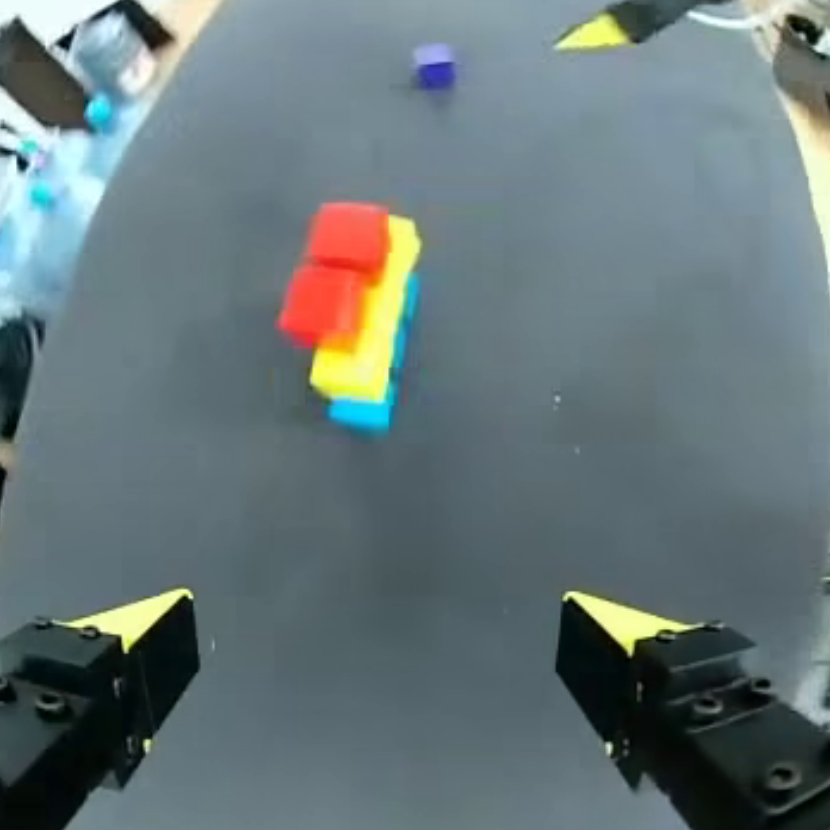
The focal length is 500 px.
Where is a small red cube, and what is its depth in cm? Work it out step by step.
Position in the image: (327, 299)
Opposite edges: (286, 301), (361, 314)
Size in the image = sqrt((361 - 286)**2 + (314 - 301)**2) = 76 px
True size ~ 3.5 cm
Depth = focal length * true size / size in the image = 500 * 3.5 / 76 = 23.0 cm
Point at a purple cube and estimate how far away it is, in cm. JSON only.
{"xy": [432, 58], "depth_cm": 35.0}
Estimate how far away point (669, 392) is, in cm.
28.3
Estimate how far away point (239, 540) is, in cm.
32.5
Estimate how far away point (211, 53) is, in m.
0.47
